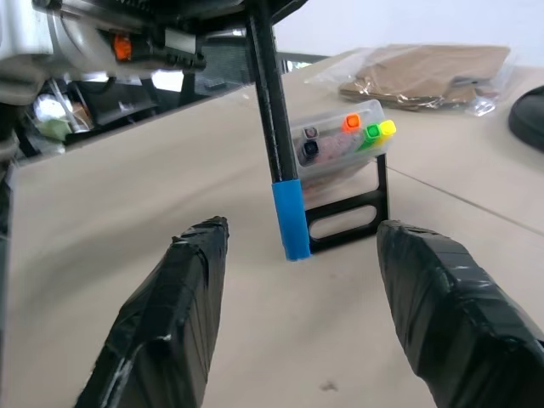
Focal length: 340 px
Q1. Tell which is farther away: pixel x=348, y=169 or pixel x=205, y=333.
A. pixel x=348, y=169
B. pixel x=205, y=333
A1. A

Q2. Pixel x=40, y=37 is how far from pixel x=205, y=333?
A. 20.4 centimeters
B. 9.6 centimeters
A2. A

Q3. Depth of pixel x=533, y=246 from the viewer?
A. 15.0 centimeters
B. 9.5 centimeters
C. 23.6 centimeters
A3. C

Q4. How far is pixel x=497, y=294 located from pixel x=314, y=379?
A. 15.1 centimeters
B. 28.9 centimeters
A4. A

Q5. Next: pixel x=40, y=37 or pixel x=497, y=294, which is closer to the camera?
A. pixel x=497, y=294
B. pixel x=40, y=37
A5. A

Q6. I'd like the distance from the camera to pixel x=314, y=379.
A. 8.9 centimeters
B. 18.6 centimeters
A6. B

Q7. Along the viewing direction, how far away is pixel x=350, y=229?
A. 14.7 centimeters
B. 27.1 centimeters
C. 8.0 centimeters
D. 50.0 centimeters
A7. B

